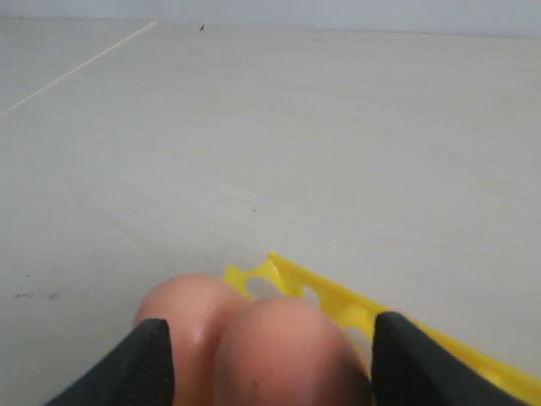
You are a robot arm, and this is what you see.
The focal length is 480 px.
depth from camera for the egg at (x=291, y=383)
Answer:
~4.2 inches.
